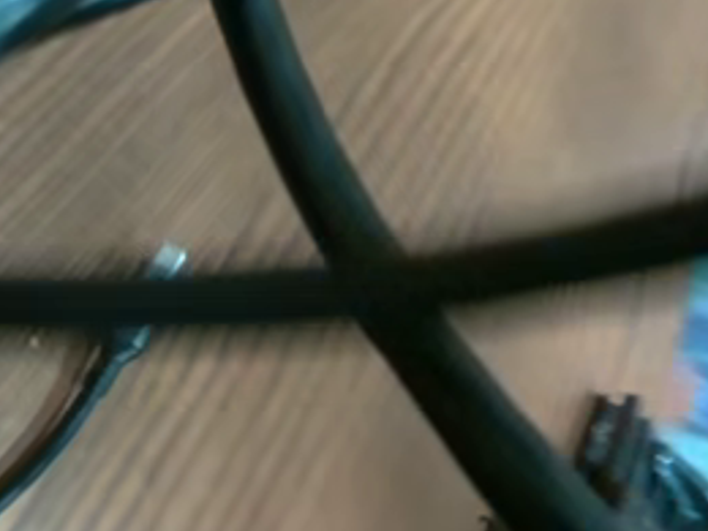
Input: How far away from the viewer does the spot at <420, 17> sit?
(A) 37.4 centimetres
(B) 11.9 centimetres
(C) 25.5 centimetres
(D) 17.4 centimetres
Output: A
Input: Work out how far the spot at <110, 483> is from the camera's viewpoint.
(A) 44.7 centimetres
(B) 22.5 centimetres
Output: B
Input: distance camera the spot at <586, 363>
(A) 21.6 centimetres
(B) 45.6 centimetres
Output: B
